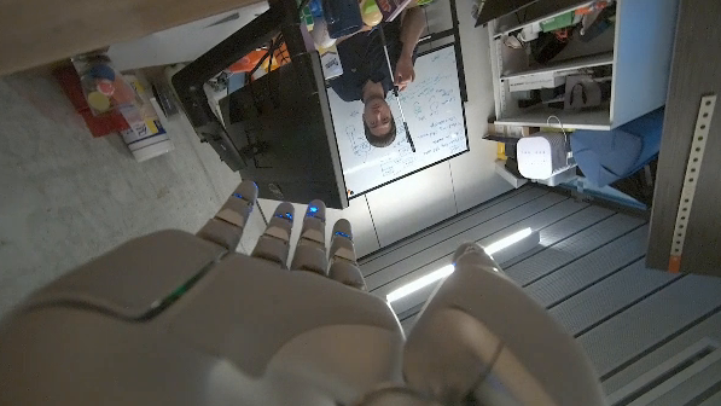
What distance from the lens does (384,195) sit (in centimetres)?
240.2

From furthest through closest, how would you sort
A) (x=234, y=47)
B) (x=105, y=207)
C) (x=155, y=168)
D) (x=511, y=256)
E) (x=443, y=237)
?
(x=443, y=237) > (x=511, y=256) > (x=155, y=168) > (x=105, y=207) > (x=234, y=47)

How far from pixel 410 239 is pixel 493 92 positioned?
144.2cm

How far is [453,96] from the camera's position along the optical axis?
204.5 centimetres

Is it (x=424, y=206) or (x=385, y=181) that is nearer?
(x=385, y=181)

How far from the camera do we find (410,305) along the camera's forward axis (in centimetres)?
186.3

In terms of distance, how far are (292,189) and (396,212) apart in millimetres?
1711

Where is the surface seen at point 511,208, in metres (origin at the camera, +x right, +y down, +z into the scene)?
(1.376, 0.047, 2.412)

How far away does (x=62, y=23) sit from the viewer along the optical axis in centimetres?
27.8

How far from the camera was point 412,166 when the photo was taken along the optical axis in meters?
2.131

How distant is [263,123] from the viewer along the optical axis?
84.1 cm

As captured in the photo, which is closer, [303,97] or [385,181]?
[303,97]

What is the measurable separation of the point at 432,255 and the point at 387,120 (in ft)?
3.949

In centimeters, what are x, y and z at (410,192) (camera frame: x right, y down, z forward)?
(46.0, -8.6, 246.7)

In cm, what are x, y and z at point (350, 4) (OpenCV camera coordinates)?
(-2.0, -39.4, 58.5)

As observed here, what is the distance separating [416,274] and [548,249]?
95.1 cm

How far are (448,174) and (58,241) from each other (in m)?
2.479

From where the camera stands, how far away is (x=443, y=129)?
2106 millimetres

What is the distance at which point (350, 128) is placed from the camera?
1.916 meters

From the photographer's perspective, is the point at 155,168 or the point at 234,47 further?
the point at 155,168

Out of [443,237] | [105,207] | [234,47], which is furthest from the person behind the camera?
[443,237]

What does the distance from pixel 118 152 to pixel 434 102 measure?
185.9 centimetres

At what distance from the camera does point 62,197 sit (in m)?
0.522
